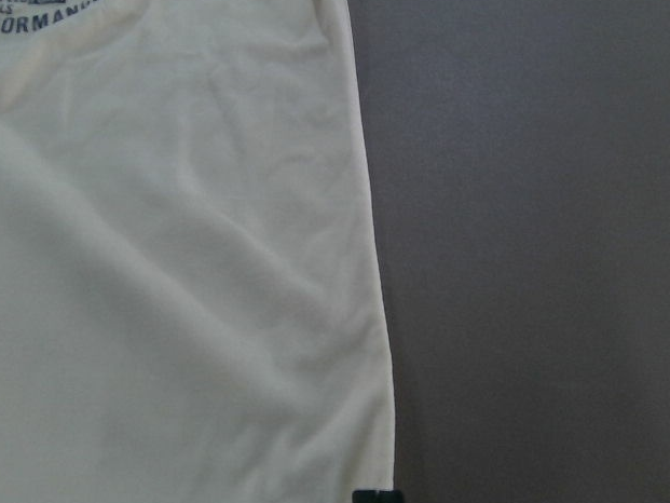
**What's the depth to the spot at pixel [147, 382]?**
The depth is 0.177 m.

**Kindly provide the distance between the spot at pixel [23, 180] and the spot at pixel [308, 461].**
Somewhere around 0.158 m.

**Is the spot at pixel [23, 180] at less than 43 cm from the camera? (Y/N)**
Y

